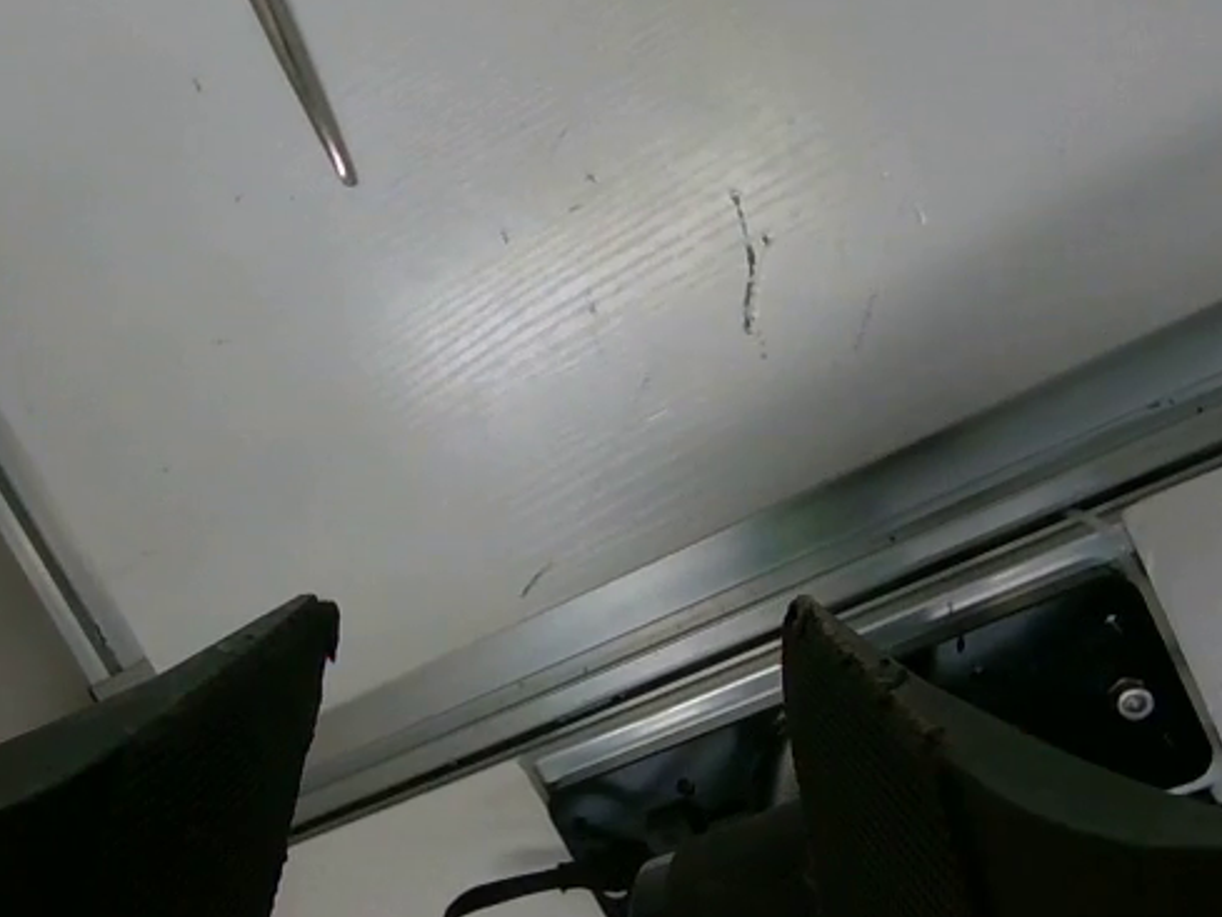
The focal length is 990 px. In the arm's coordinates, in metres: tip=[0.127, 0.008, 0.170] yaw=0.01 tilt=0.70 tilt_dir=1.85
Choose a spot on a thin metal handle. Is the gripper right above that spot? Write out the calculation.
Thin metal handle: at (291, 51)
Where the gripper would land: (687, 447)
Gap right in the picture ≈ -0.126 m
Gap up in the picture ≈ 0.121 m
Picture right, in the arm's axes = (cos(yaw), sin(yaw)) = (cos(0.01), sin(0.01)) = (1.000, 0.010)
Picture up, in the arm's axes = (-sin(yaw), cos(yaw)) = (-0.010, 1.000)
Move = gap right * picture right + gap up * picture up = -0.126 * (1.000, 0.010) + 0.121 * (-0.010, 1.000) = (-0.127, 0.120) m
Target = tip + move = (0.127, 0.008) + (-0.127, 0.120) = (0.000, 0.128) m
Length of the move = sqrt((-0.127)^2 + 0.120^2) = 0.175 m
Lined up (within 0.02 m)? 0.175 >= 0.02, so no
